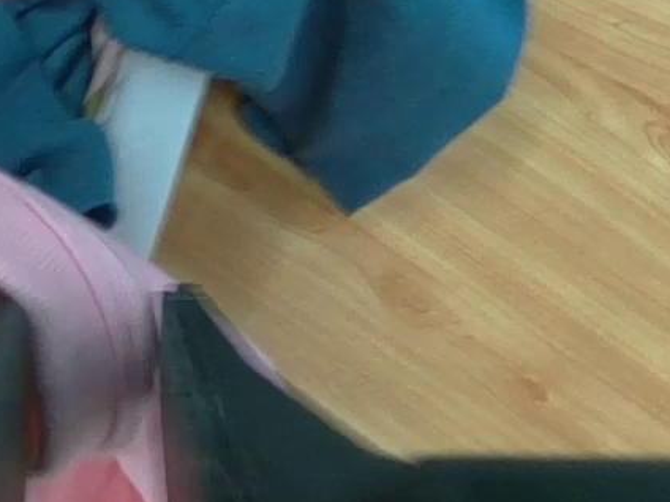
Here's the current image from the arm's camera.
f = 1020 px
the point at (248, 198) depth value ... 338 mm
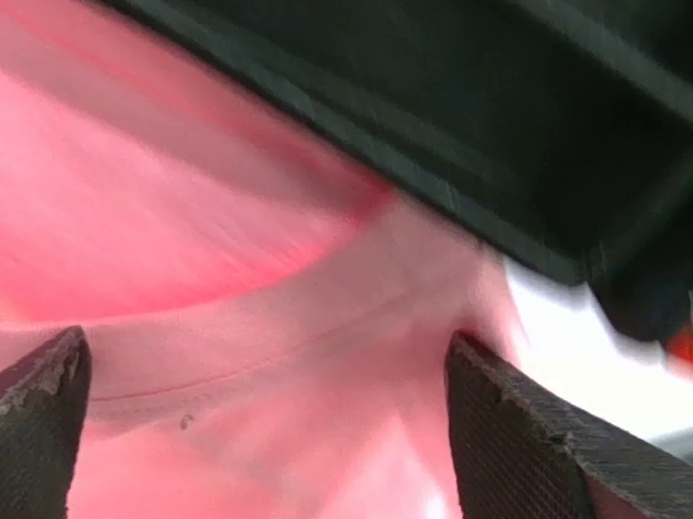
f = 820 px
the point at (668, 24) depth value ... 91 mm
